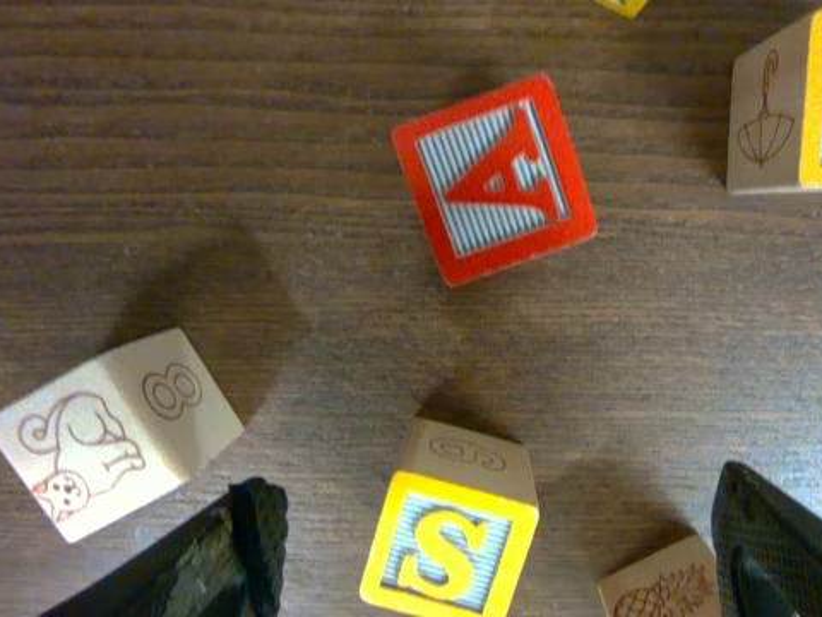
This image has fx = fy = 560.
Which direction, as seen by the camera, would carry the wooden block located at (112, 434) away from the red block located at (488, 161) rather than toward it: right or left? Left.
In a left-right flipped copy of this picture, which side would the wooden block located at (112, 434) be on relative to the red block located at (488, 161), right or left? Right.
